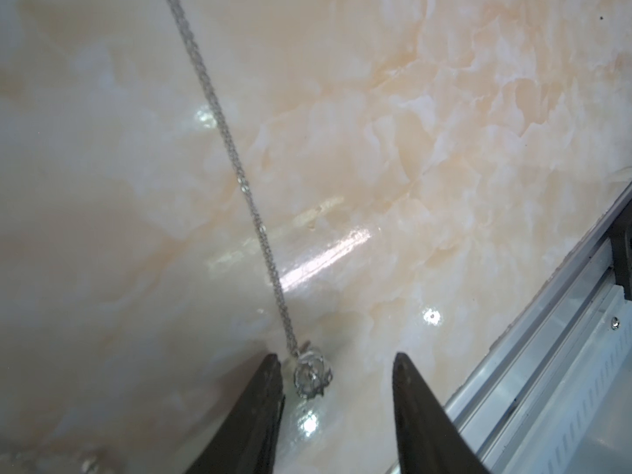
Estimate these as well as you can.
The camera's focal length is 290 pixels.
### wrist view, how much up or down to line the jaws with the pendant at <312, 374>?
0.4 inches down

### I need to line up with the pendant at <312, 374>. How far sideways?
0.4 inches to the left

### Tell me how far into the scene the pendant at <312, 374> sits, measured from the camera.
around 4.2 inches

